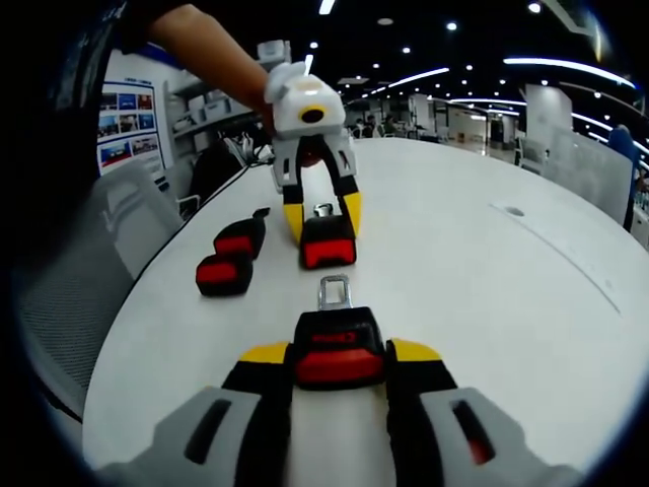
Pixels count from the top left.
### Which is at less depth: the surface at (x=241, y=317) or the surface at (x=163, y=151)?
Going with the surface at (x=241, y=317).

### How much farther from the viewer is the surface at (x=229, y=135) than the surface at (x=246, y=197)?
Depth difference is 60.7 cm.

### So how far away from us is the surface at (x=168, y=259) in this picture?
25.2 cm from the camera.

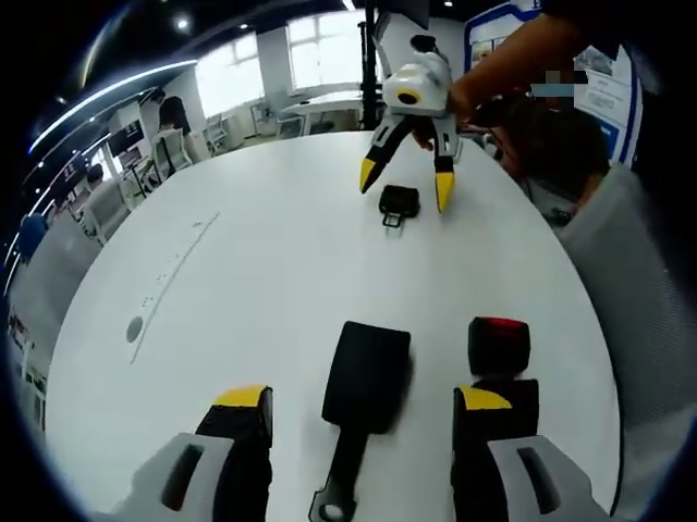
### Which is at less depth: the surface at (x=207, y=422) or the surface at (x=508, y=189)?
Going with the surface at (x=207, y=422).

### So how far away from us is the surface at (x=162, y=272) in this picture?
26.3 cm from the camera.

